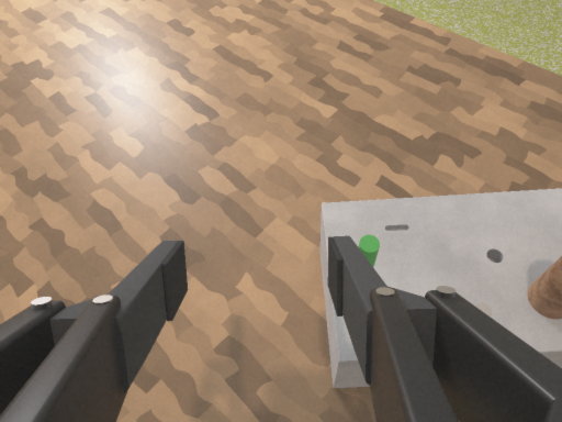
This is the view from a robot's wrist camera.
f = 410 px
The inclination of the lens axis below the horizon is 56°.
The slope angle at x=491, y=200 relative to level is 0°.
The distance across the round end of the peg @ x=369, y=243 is 1.1 cm.
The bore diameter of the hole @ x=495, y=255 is 1.0 cm.
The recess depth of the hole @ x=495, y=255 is 1.2 cm.
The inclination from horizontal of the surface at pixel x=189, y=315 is 0°.
